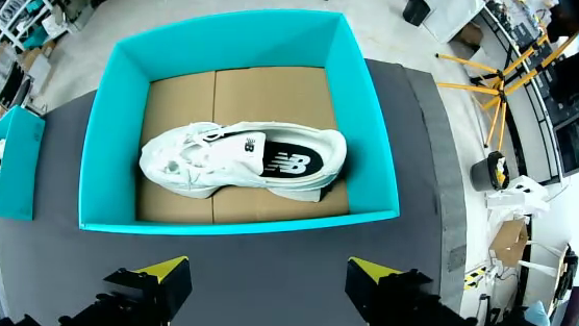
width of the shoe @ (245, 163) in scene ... 2.9 in
